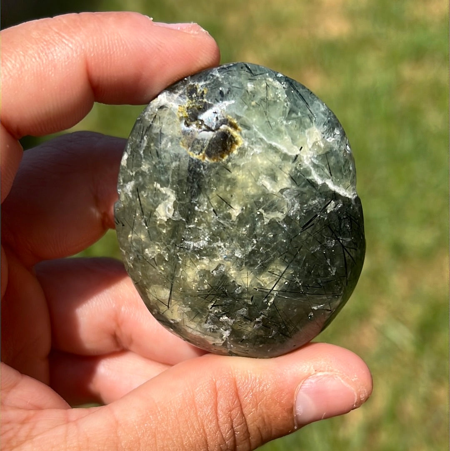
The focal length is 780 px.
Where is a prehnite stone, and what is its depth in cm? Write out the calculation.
Pixel: (241, 211)
Endpoints: (218, 67), (261, 356)
Span in the image = sqrt((261 - 218)^2 + (356 - 67)^2) = 292 px
Real span ≈ 5.9 cm
Distance = focal length * real span / span in the image = 780 * 5.9 / 292 = 15.8 cm
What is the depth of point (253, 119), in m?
0.156
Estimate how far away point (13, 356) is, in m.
0.189
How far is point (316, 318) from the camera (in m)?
0.165
